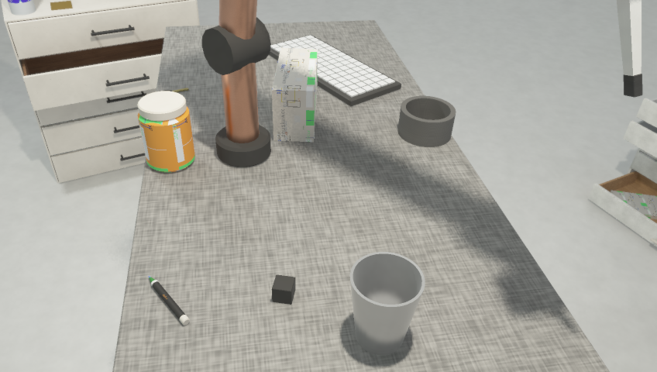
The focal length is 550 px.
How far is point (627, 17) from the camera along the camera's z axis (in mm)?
427

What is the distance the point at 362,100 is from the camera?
3.407 ft

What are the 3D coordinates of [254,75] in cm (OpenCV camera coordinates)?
(-10.8, -16.1, 80.1)

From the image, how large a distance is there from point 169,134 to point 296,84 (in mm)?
219

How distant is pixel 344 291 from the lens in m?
0.660

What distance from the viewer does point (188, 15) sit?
2.047 meters

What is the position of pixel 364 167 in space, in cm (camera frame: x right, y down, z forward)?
(5.7, -3.0, 87.2)

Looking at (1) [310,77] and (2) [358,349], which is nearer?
(2) [358,349]

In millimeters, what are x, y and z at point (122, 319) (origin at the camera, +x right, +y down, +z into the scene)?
(-231, 150, 616)

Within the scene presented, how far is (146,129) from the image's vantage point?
79.6 cm

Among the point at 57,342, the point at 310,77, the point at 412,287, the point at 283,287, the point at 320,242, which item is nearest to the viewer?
the point at 412,287

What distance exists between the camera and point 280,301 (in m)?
0.640

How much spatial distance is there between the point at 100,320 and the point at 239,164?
1062mm

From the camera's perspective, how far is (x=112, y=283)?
177.0 centimetres

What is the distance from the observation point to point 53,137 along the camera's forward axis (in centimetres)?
205.9

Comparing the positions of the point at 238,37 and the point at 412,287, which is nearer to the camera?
the point at 412,287

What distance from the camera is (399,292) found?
23.67 inches

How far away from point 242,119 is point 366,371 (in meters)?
0.423

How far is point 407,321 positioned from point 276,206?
0.296m

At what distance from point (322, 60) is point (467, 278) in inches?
24.63

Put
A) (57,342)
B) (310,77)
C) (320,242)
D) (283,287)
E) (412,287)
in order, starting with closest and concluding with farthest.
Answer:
(412,287) → (283,287) → (320,242) → (310,77) → (57,342)

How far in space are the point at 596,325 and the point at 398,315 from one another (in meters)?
1.420

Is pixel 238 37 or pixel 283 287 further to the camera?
pixel 238 37
